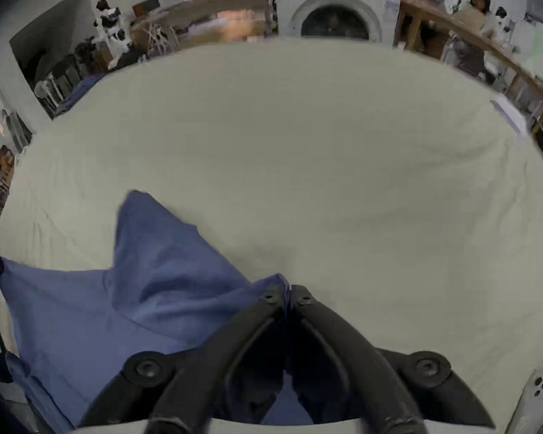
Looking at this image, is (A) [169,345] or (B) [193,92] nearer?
(A) [169,345]

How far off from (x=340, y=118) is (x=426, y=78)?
0.318 m

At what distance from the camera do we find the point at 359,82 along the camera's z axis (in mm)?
259

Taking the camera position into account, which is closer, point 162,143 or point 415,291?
point 415,291

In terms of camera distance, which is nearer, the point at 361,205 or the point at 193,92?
the point at 361,205

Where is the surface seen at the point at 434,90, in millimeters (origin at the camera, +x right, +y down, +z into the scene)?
(325, -249, 248)

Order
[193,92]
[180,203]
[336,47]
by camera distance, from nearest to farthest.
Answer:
1. [180,203]
2. [193,92]
3. [336,47]

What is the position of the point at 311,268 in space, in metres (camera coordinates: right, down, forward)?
(0.031, 0.041, 0.151)

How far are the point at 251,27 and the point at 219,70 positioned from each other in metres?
1.193

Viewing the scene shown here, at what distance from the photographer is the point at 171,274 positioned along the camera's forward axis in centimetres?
14.3

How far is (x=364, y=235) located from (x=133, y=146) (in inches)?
12.95

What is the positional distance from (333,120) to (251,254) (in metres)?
0.187

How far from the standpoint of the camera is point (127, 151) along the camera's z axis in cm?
24.5

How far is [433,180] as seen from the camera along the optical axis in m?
0.169

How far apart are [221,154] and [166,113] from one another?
168mm

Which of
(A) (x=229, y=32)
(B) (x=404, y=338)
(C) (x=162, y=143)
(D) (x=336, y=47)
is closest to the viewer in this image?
(B) (x=404, y=338)

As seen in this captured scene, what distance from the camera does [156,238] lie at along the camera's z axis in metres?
0.155

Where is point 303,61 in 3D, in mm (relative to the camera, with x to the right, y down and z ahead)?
(60, -311, 311)

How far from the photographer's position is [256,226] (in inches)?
6.75

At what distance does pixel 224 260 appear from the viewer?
0.147 m

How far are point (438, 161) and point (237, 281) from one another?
259mm

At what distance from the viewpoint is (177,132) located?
24.3cm

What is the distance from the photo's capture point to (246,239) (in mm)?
167
